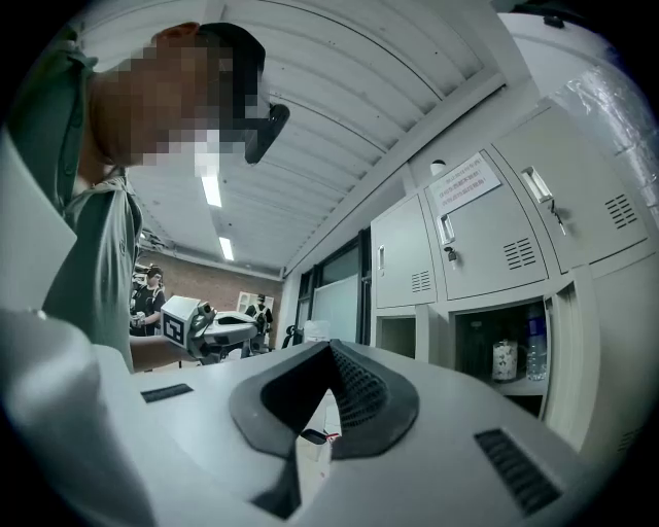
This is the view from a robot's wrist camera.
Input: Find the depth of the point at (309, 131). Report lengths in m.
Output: Around 1.186 m.
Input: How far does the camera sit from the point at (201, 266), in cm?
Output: Maybe 377.5 cm.
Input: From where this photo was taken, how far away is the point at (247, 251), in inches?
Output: Depth: 147.5 in.
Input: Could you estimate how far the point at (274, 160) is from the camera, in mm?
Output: It's 1475 mm away.
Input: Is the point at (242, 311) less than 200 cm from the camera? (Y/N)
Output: N
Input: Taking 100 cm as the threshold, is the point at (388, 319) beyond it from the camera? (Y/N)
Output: N
